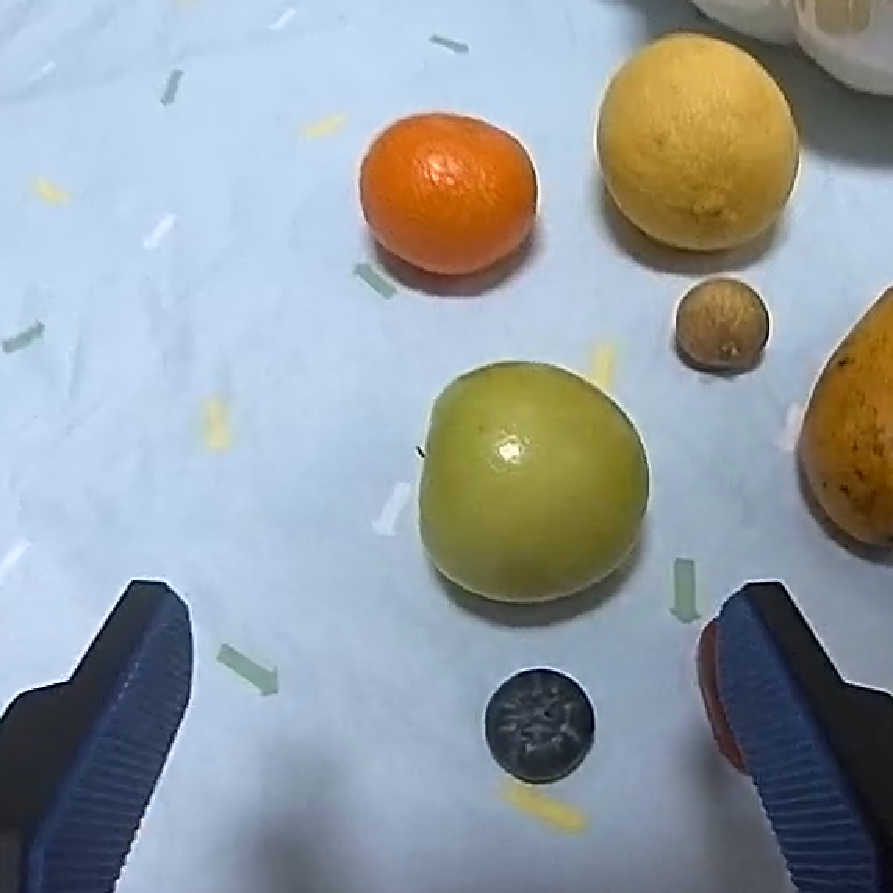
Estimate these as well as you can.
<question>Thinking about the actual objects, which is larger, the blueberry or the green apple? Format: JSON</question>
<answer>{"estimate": "green apple"}</answer>
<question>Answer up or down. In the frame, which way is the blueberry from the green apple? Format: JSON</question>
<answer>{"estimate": "down"}</answer>
